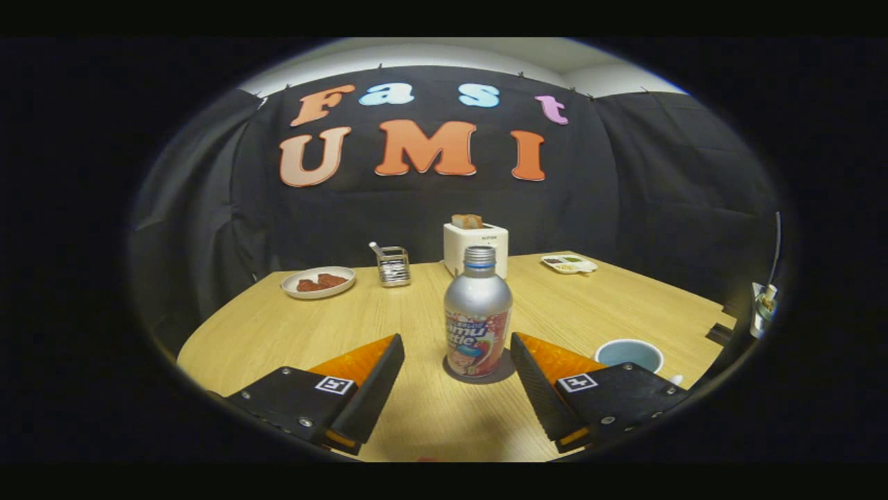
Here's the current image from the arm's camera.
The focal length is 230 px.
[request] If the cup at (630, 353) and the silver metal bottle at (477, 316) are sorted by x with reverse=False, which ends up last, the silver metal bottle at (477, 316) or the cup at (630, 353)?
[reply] the cup
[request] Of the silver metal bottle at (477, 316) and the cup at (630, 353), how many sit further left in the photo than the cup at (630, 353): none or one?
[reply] one
